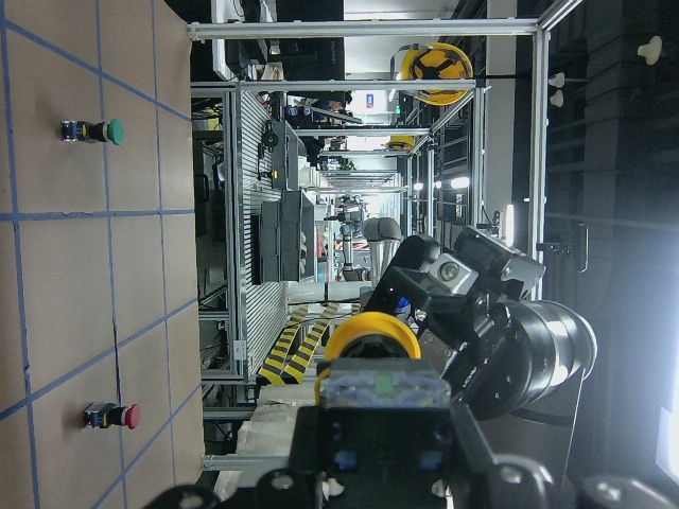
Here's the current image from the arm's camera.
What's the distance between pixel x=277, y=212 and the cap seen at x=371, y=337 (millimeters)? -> Approx. 2047 millimeters
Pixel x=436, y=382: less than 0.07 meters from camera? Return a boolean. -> False
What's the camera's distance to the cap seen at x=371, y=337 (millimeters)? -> Approx. 185 millimeters
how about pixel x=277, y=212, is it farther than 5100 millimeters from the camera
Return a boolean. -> False
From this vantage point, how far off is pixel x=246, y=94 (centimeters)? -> Approx. 202.8 centimeters
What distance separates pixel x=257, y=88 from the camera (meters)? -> Approx. 1.953 meters
